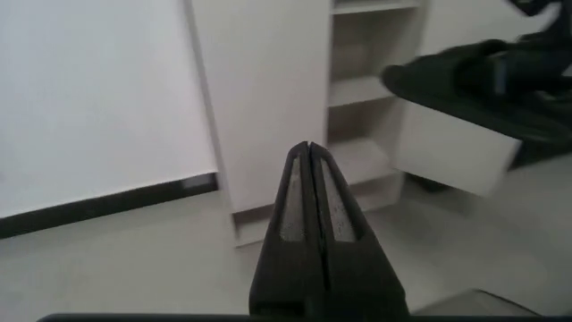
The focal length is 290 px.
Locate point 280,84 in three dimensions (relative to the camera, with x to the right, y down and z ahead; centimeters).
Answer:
(-0.7, -13.2, 49.6)

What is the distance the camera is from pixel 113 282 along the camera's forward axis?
63.6cm

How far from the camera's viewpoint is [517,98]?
26.9cm

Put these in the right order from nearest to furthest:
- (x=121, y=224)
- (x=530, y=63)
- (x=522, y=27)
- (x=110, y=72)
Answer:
(x=530, y=63) < (x=522, y=27) < (x=110, y=72) < (x=121, y=224)

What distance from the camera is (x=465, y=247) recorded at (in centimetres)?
71.8

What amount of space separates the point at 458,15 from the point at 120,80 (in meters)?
0.672

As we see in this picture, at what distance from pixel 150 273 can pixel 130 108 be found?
374 millimetres

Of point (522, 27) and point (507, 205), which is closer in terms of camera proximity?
point (522, 27)

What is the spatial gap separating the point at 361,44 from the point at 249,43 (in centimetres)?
41.3

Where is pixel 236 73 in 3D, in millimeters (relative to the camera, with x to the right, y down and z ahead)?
(-76, -139, 459)

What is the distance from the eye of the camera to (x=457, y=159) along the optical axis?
2.055 ft

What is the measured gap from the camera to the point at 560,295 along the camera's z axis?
0.637m

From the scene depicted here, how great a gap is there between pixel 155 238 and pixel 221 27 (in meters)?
0.537

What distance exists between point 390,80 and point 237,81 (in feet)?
0.784

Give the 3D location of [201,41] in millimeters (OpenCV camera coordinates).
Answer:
(-118, -172, 415)

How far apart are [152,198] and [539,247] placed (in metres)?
1.002

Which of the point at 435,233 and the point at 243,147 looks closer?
the point at 243,147

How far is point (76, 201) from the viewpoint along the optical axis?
72.2cm

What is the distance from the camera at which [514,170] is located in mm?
904

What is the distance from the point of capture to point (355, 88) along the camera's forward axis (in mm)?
689

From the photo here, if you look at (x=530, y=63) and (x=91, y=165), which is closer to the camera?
(x=530, y=63)

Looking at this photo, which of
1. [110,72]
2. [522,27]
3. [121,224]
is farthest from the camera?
[121,224]

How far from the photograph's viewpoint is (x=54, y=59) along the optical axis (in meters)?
0.569
